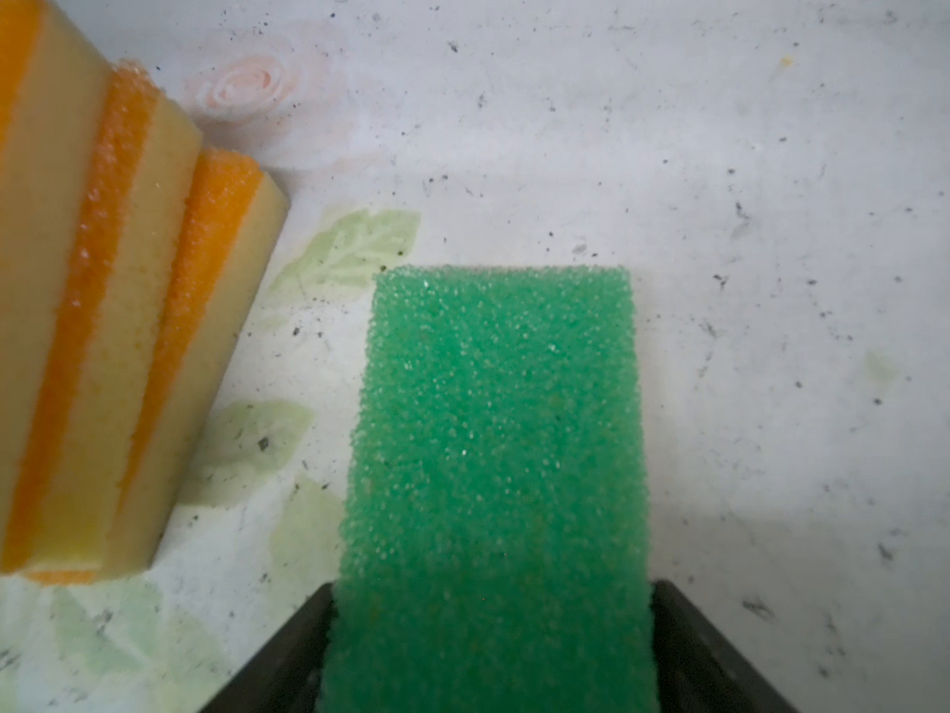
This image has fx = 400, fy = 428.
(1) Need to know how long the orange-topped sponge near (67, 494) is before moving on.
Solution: 11.2 cm.
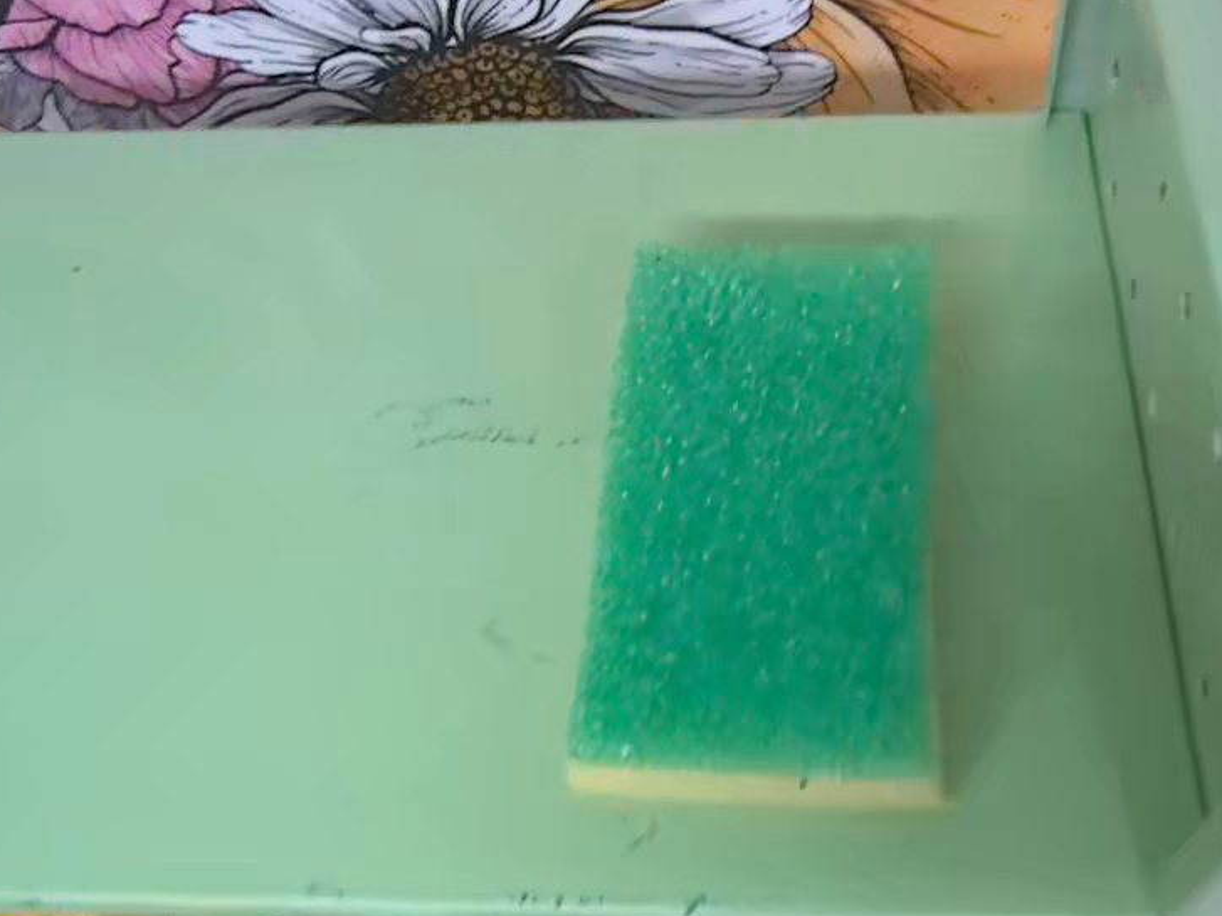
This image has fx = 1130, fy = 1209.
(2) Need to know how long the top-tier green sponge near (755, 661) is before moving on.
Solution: 11.4 cm.
